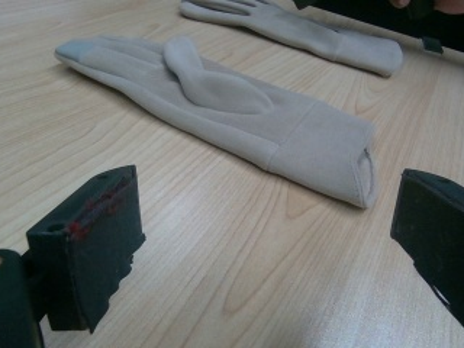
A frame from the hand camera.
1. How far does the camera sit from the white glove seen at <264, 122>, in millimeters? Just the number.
210
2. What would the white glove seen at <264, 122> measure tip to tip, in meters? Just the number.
0.231
